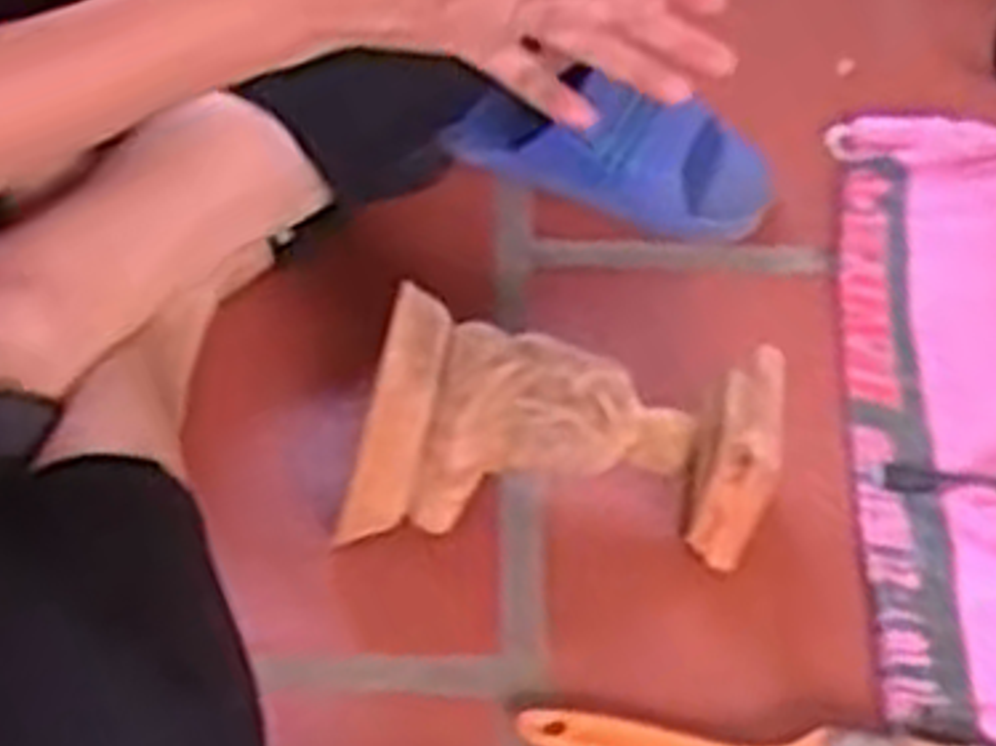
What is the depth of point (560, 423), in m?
0.772
